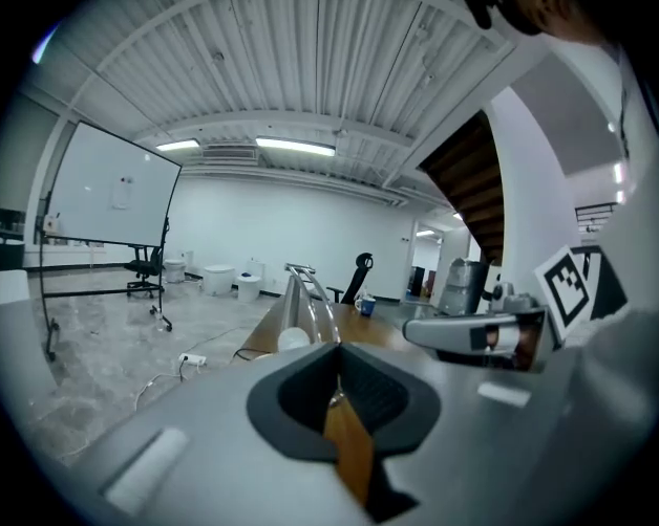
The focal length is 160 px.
depth reading for the spot at column 384, row 153 (meters) = 2.09
more remote of the lamp located at column 291, row 302 and the spot at column 207, row 161 = spot at column 207, row 161
straight-line distance the spot at column 341, row 247 to the lamp located at column 291, row 302 (meters) = 2.90
3D dist the spot at column 337, row 183 to the spot at column 359, row 188 (meters) = 0.42
the spot at column 189, row 202 distance from lens (meters) = 2.87
camera range to the spot at column 298, row 257 (meters) = 3.07
